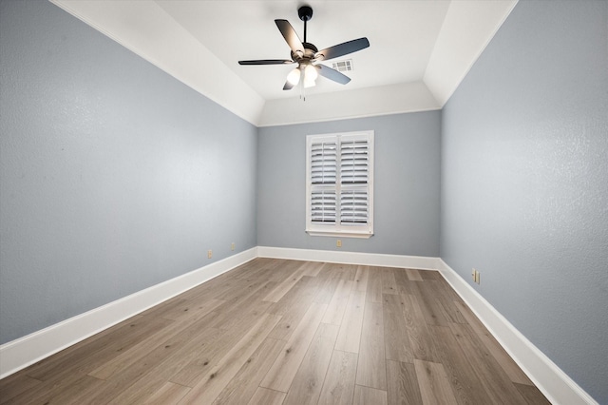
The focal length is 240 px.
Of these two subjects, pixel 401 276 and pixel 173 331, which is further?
pixel 401 276

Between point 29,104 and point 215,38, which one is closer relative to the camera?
point 29,104

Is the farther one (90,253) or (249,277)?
(249,277)

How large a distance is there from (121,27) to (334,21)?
1.94 meters

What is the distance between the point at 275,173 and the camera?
4672 mm

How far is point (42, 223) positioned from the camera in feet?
5.52

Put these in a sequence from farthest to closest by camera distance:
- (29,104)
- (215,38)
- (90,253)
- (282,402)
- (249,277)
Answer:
(249,277), (215,38), (90,253), (29,104), (282,402)

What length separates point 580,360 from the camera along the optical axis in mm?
1163

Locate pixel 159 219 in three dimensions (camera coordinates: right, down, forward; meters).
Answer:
(-1.55, 0.18, 2.60)

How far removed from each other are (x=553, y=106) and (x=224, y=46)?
3.03m

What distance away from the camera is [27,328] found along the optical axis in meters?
1.60

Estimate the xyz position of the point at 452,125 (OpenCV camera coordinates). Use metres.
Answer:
(1.95, -1.01, 3.20)

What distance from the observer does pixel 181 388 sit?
4.54 feet

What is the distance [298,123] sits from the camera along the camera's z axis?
4.53m

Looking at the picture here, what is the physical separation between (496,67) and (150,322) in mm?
3684

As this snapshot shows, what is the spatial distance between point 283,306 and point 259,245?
2315 millimetres

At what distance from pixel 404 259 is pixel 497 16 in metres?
3.15

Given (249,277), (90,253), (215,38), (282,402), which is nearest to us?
(282,402)

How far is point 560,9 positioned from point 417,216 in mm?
2958

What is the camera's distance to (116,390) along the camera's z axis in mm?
1366

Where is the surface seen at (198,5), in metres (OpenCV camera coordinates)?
(-0.97, -1.80, 2.22)

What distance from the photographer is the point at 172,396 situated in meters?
1.32

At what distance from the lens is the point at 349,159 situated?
14.1 feet
